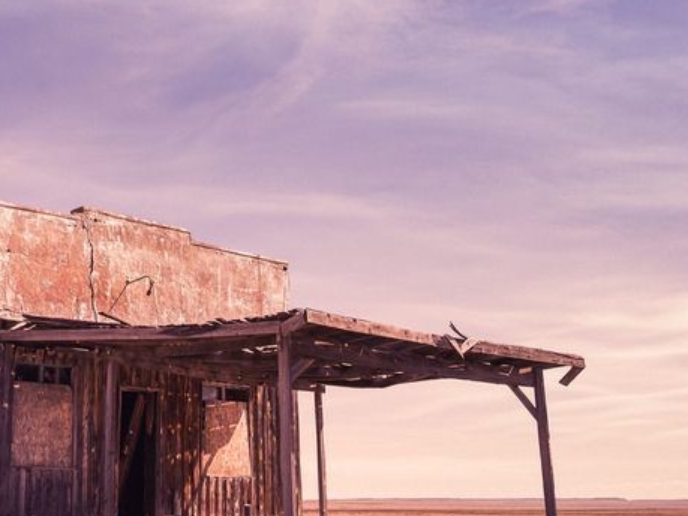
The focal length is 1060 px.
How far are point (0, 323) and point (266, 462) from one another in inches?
211

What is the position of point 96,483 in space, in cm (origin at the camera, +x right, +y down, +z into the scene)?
(-391, 357, 1659)

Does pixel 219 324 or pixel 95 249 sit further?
pixel 95 249

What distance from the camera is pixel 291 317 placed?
46.7ft

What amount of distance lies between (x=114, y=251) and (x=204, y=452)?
3.78 metres

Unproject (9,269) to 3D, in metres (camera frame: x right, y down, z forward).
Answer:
(-5.26, 0.19, 16.65)

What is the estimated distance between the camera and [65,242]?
17.5 metres

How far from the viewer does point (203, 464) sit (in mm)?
17946

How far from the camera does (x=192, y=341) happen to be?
15125 mm

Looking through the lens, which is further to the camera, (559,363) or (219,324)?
(559,363)

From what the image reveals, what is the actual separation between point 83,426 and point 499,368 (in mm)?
7116

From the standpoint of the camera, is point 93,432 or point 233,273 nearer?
point 93,432

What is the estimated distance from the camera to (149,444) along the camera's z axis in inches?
717

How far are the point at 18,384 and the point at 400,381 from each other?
6.50 meters

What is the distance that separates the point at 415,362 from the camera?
16828 mm

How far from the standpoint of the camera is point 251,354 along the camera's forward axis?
17388mm

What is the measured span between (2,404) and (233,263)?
5476mm

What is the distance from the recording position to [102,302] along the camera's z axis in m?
17.8

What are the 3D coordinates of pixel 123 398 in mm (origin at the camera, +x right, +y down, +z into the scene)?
(-3991, 2545, 19059)

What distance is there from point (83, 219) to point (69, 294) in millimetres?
1344

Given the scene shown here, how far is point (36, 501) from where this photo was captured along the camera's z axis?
15990mm
